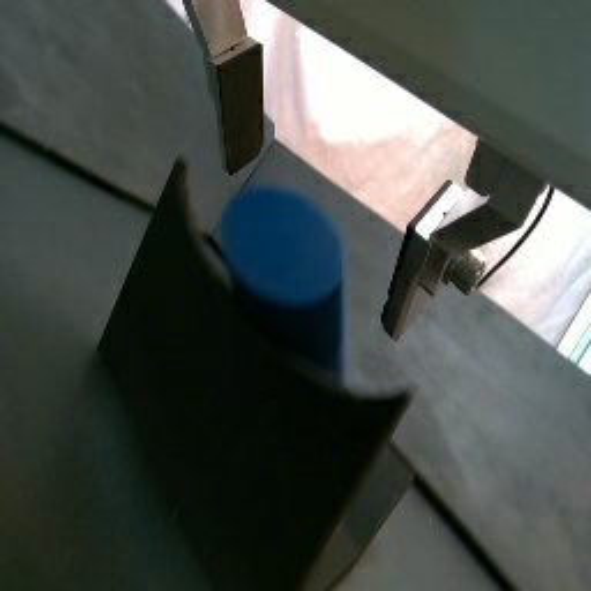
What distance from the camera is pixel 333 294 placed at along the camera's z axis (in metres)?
0.11

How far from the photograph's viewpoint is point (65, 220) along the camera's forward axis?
9.62 inches

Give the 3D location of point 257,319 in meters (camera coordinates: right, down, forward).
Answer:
(-0.010, 0.005, 0.122)

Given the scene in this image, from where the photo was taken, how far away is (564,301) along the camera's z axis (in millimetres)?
453

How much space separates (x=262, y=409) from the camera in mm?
115

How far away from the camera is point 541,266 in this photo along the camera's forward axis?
18.55 inches

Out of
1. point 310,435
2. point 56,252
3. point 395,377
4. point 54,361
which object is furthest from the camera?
point 395,377

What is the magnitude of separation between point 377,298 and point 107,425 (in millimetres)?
317

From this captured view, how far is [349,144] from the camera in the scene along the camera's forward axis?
24.62 inches

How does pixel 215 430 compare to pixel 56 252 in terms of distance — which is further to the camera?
pixel 56 252

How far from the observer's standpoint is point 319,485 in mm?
101

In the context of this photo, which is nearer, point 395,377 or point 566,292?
point 395,377

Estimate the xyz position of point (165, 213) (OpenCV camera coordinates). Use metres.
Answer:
(-0.052, -0.027, 0.153)

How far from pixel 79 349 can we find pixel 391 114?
0.57 metres

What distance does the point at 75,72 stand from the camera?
0.33m

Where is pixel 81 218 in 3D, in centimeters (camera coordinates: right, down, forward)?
(-15.2, -4.4, 26.4)

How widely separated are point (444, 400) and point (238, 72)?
0.29 metres

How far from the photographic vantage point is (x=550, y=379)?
34.7cm

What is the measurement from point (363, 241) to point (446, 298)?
0.11 m

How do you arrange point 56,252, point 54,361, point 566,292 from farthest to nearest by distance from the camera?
1. point 566,292
2. point 56,252
3. point 54,361

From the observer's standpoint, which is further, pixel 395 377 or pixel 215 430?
pixel 395 377

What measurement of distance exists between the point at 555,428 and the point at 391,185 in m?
0.35

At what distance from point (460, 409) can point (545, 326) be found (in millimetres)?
223
